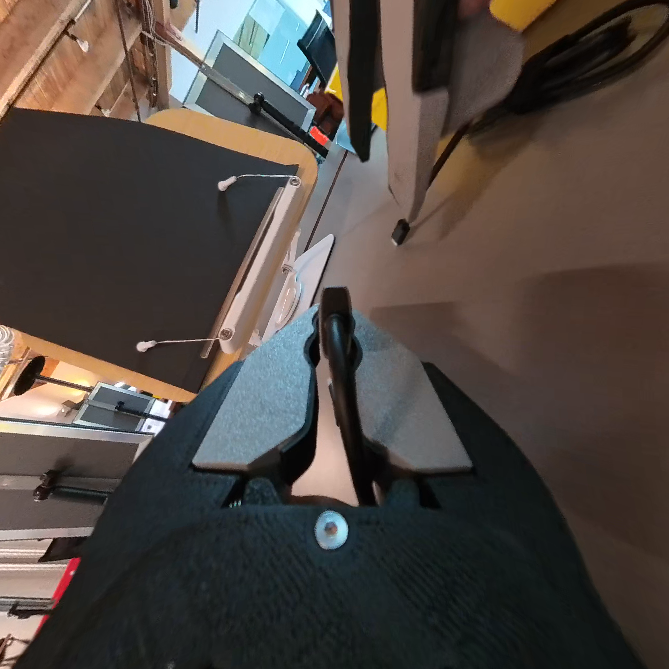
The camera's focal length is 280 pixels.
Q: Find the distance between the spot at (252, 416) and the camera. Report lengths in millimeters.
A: Roughly 76 mm.
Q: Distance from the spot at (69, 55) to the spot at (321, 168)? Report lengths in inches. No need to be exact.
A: 221 in
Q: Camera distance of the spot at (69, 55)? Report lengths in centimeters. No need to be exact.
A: About 369 cm.
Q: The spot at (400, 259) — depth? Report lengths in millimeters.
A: 244 mm or so.
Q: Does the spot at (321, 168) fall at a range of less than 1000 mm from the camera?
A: Yes
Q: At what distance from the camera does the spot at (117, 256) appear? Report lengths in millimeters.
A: I'd say 312 mm.
